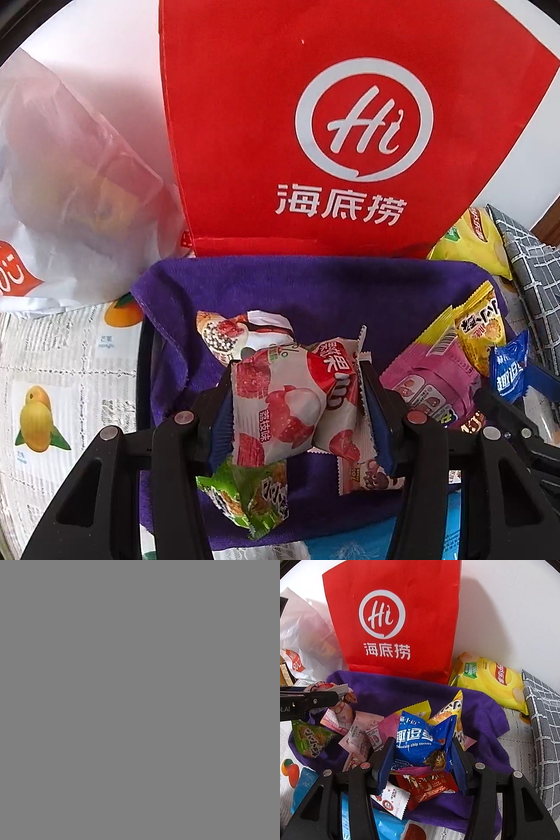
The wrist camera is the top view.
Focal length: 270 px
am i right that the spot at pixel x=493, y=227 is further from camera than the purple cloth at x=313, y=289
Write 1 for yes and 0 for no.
1
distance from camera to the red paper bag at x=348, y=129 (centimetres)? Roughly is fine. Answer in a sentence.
The estimated depth of the red paper bag at x=348, y=129 from the camera is 13 cm.
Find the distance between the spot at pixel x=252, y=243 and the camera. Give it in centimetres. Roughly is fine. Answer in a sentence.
Relative to the camera, the spot at pixel x=252, y=243 sits at a depth of 21 cm.
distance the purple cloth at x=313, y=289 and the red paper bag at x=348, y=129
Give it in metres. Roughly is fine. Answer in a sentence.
The purple cloth at x=313, y=289 and the red paper bag at x=348, y=129 are 0.14 m apart.
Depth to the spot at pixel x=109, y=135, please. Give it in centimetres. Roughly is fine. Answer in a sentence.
The spot at pixel x=109, y=135 sits 15 cm from the camera.
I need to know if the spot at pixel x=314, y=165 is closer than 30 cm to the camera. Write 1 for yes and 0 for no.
1
